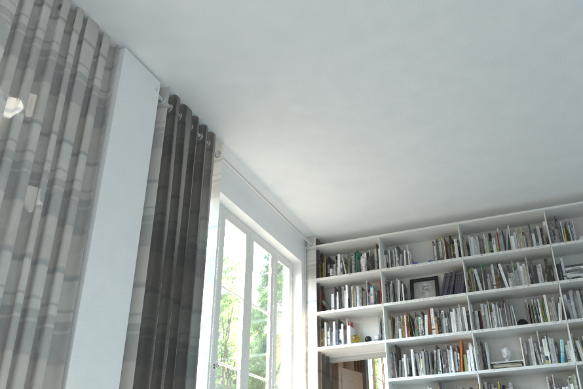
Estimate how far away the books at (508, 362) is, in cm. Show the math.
Endpoints: (490, 363), (523, 362)
Real size ≈ 30.4 cm
Size in the image = √((523 − 490)² + (363 − 362)²) = 33 px
Focal length ≈ 580 px
Distance from the camera = focal length × real size ÷ size in the image = 580 × 30.4 ÷ 33 = 534.3 cm
